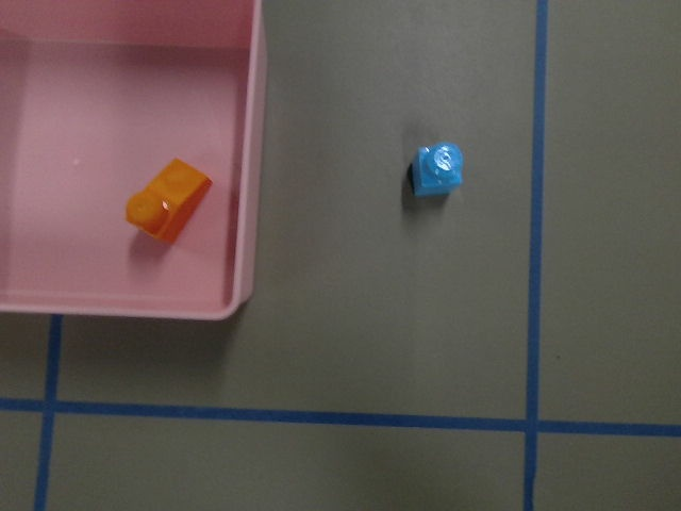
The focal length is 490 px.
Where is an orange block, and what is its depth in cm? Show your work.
Location: (162, 208)
Opposite edges: (147, 185), (191, 214)
Apparent span = sqrt((191 - 147)**2 + (214 - 185)**2) = 53 px
True span ~ 3.9 cm
Distance = focal length * true span / apparent span = 490 * 3.9 / 53 = 36.1 cm
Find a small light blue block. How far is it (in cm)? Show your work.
Location: (438, 164)
Opposite edges: (411, 171), (462, 166)
Apparent span = sqrt((462 - 411)**2 + (171 - 166)**2) = 51 px
True span ~ 4.1 cm
Distance = focal length * true span / apparent span = 490 * 4.1 / 51 = 39.4 cm
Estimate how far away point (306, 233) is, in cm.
41.2
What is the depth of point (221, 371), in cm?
40.2
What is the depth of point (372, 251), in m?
0.412
